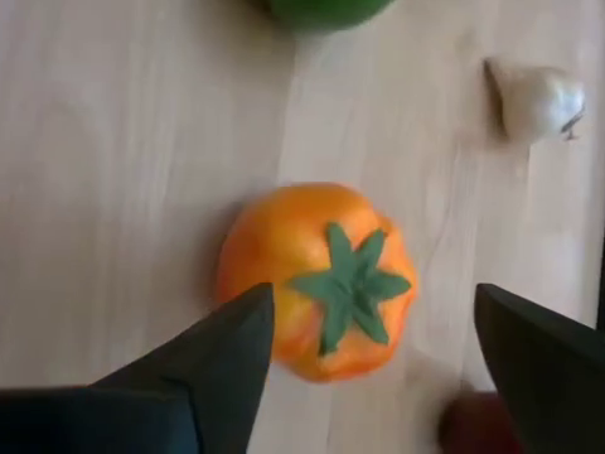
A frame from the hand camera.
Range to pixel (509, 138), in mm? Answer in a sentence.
Relative to the camera, pixel (509, 138) sits at a depth of 260 mm.
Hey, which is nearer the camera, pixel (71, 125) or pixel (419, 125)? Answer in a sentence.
Out of pixel (71, 125) and pixel (419, 125), closest to the camera is pixel (71, 125).
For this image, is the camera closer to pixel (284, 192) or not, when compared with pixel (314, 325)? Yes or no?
no
